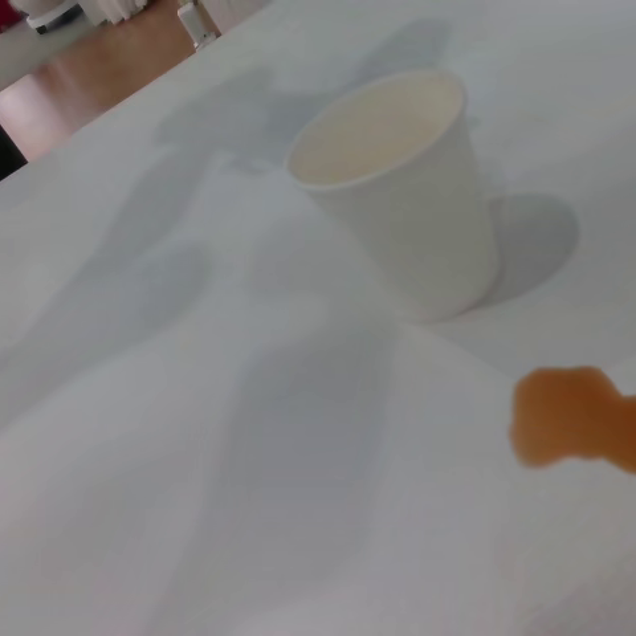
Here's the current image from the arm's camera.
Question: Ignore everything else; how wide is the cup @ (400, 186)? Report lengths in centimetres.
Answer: approx. 6.3 centimetres

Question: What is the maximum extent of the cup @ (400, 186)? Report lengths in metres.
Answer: approx. 0.099 metres

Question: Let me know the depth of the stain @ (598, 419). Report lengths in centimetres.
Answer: approx. 27.3 centimetres

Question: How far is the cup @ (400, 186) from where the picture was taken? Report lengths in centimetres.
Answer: approx. 29.1 centimetres

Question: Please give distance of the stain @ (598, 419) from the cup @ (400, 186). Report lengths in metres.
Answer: approx. 0.107 metres

